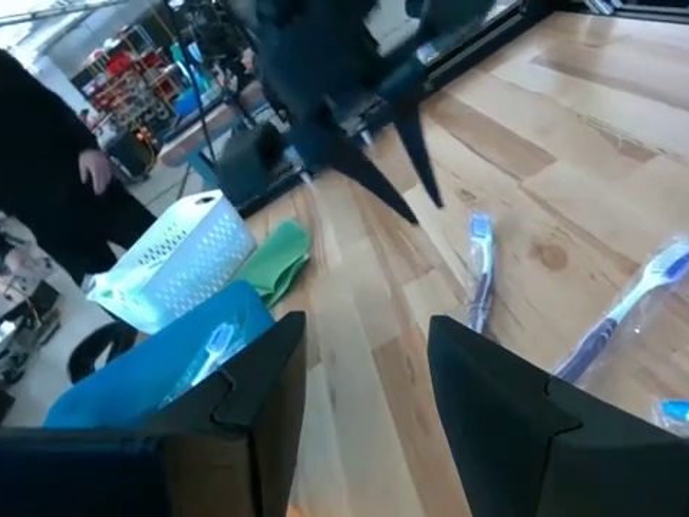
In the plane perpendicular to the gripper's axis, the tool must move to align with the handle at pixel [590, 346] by 14.0 cm right and 8.0 cm down.
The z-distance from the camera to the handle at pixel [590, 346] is 26.4 cm.
